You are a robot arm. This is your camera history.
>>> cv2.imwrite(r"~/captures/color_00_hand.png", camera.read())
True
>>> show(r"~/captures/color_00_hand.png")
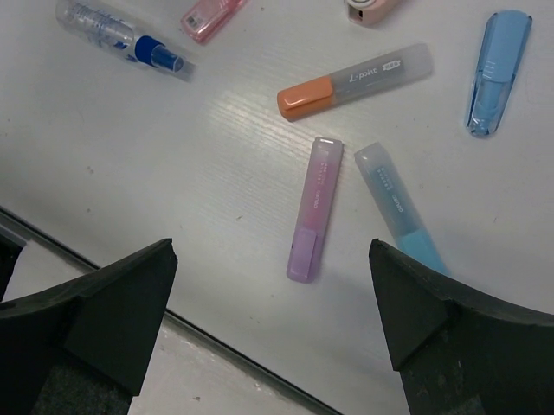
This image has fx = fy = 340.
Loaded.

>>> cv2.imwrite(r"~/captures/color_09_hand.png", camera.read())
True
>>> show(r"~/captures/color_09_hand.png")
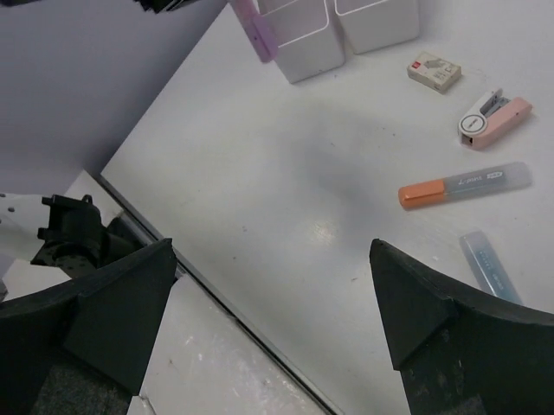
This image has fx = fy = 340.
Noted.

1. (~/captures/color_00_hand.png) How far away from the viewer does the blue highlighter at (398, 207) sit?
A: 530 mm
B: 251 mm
B
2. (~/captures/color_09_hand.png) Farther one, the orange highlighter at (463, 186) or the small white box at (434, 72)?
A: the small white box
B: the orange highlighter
A
